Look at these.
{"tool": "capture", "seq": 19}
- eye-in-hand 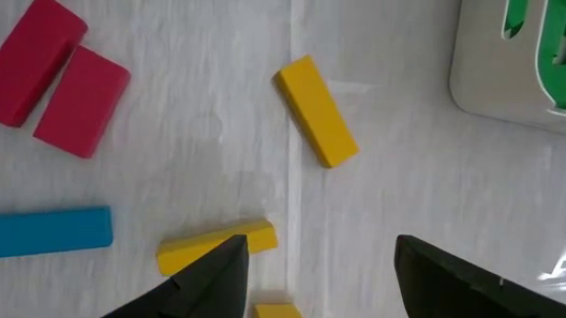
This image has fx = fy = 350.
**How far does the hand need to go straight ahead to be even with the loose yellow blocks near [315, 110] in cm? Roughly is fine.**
15 centimeters

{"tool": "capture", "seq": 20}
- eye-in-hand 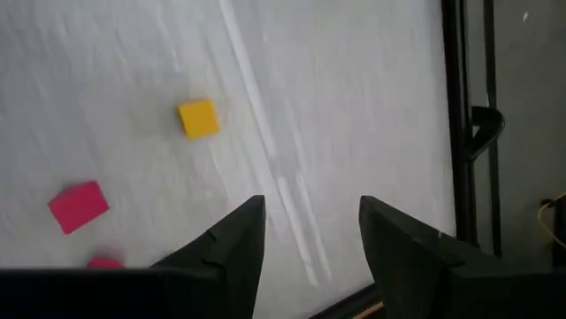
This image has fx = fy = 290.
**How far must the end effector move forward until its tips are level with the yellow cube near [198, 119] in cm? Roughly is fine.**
16 centimeters

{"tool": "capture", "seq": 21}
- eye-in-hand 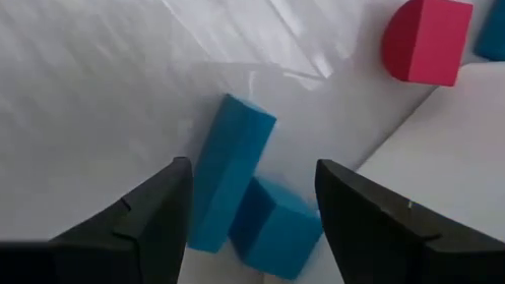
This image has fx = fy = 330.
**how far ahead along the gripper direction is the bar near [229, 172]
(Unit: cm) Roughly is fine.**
2 centimeters

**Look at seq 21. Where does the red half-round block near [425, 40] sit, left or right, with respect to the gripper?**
right

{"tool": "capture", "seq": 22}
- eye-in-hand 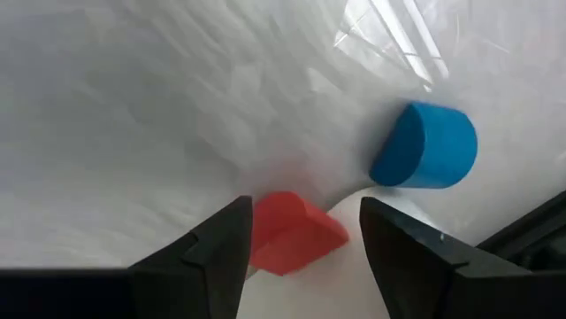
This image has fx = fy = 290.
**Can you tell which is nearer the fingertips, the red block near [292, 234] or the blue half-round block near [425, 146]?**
the red block

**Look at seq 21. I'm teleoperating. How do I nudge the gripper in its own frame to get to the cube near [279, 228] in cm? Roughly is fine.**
right by 1 centimeter, down by 4 centimeters, forward by 2 centimeters

